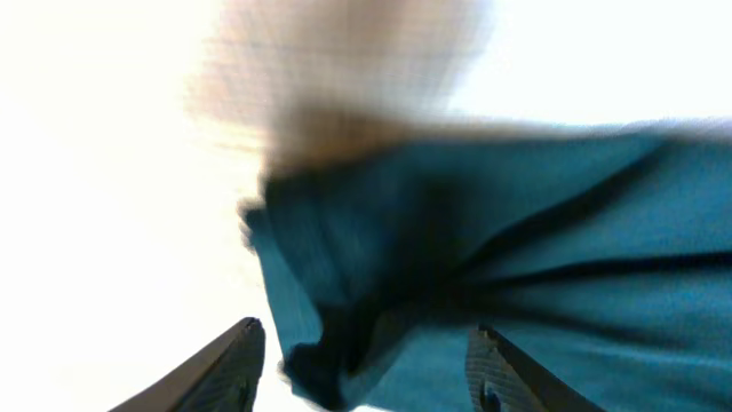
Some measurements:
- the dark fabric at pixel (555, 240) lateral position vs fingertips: right by 7.8 centimeters
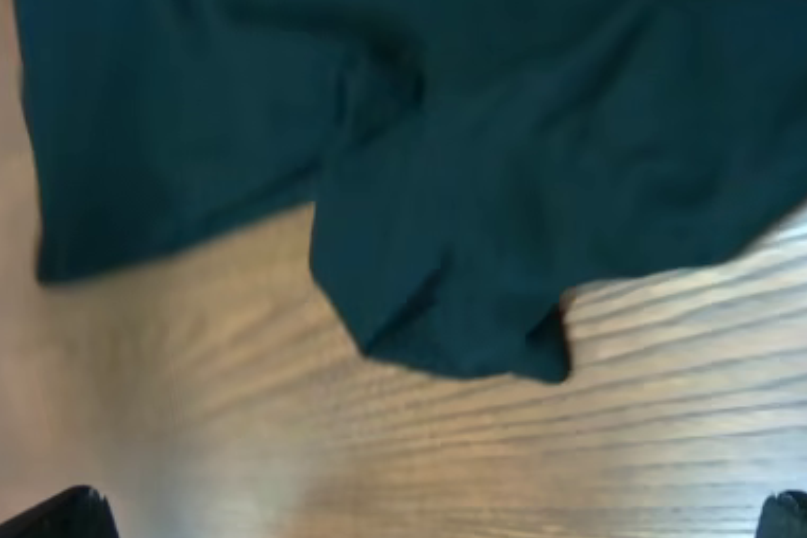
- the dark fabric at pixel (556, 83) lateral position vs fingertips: right by 4.5 centimeters
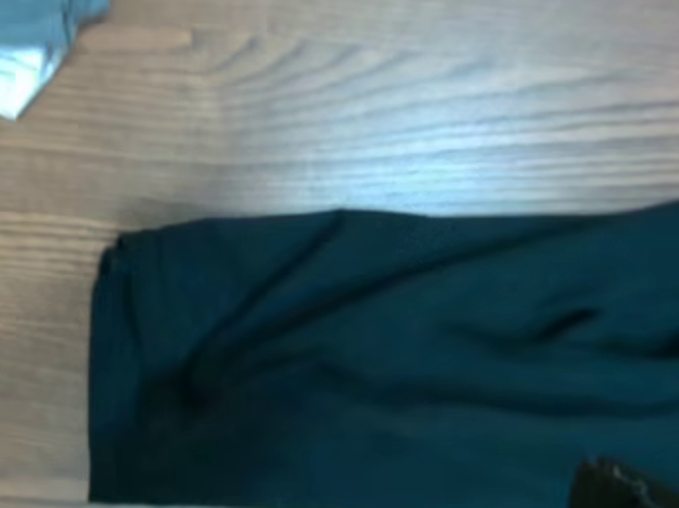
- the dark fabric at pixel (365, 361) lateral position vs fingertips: right by 5.9 centimeters
